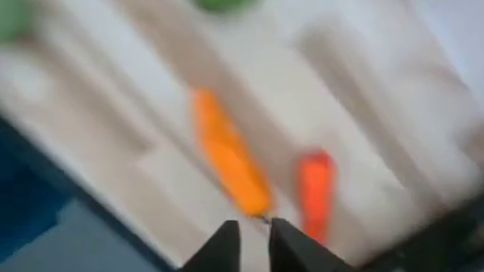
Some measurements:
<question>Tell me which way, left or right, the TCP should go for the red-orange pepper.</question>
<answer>right</answer>
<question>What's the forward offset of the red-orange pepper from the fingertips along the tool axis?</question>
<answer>0.194 meters</answer>
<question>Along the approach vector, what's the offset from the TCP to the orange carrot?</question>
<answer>0.183 meters</answer>
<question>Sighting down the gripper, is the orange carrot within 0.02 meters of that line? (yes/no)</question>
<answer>no</answer>
